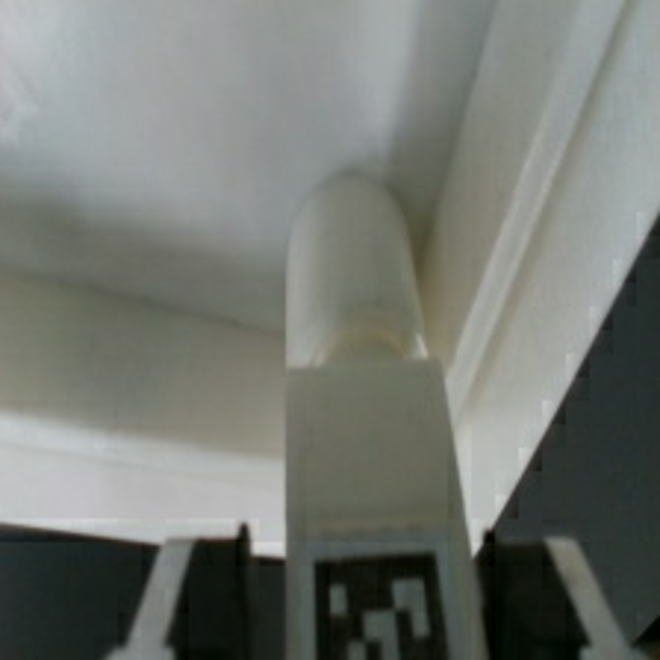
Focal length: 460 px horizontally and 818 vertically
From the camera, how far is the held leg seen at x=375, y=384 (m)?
0.079
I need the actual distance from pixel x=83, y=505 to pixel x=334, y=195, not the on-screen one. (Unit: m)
0.081
